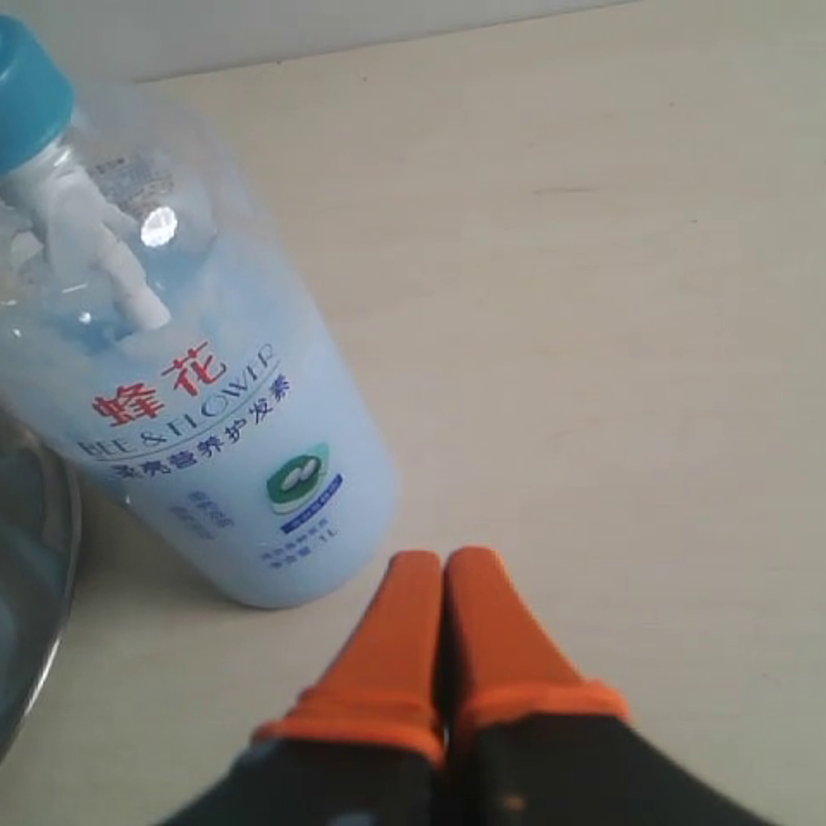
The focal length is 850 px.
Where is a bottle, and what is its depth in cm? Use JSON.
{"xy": [179, 396], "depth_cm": 20.9}
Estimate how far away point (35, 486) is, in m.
0.375
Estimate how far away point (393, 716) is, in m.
0.077
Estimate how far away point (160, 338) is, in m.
0.197
